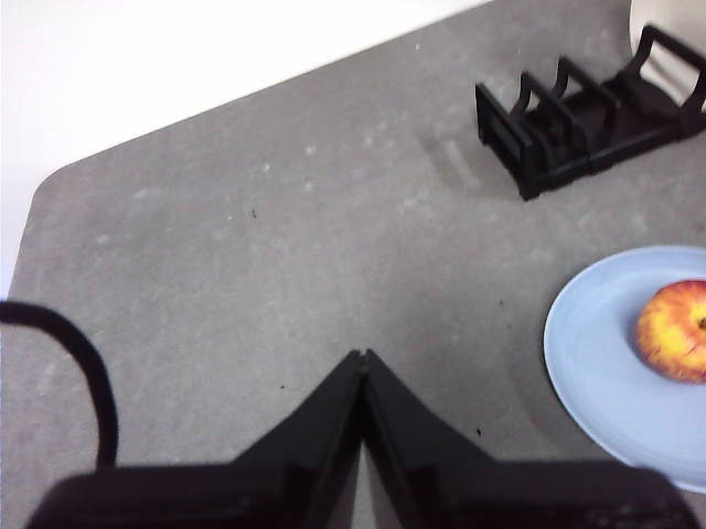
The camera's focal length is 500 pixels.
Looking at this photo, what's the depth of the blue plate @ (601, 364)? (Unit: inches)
around 15.8 in
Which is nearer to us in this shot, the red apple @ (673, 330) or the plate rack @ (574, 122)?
the red apple
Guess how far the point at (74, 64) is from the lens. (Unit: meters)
around 0.710 m
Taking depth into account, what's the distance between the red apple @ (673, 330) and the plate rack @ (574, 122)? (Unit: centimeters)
around 21.9 cm
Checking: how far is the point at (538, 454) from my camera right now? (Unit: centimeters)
around 37.9 cm
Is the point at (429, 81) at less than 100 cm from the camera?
yes
